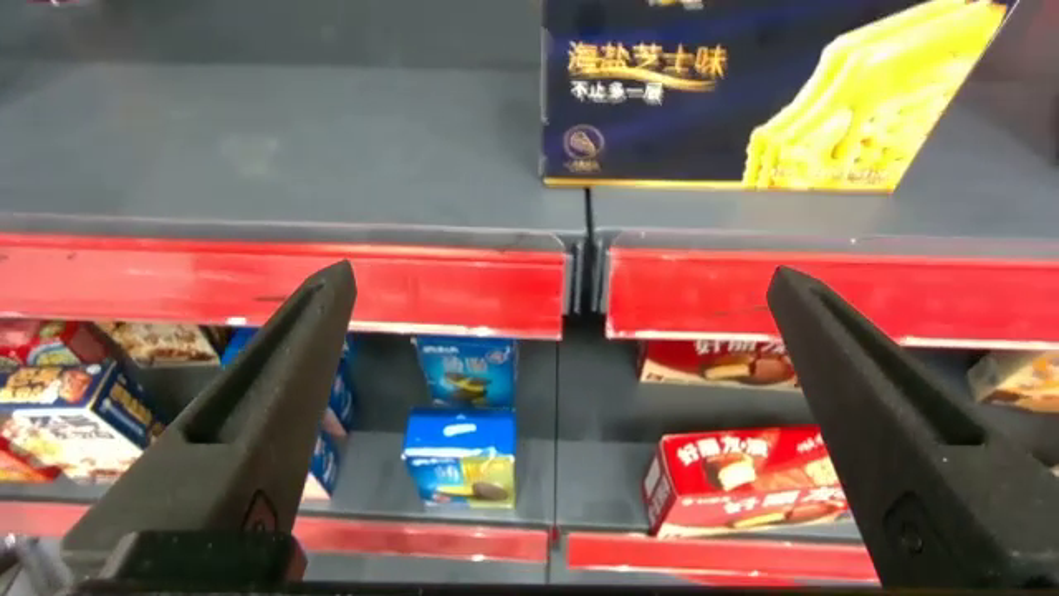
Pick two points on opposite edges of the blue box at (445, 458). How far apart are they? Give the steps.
Real size ≈ 9.6 cm
Edge pixels: (402, 458), (513, 458)
Apparent size = 513 - 402 = 111 px
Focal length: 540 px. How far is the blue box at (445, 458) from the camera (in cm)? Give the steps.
Depth = focal length * real size / apparent size = 540 * 9.6 / 111 = 46.7 cm
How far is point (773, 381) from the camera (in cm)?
62.6
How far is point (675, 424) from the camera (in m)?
0.604
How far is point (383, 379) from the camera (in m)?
0.636
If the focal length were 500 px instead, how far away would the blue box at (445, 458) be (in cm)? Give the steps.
Depth = focal length * real size / apparent size = 500 * 9.6 / 111 = 43.2 cm
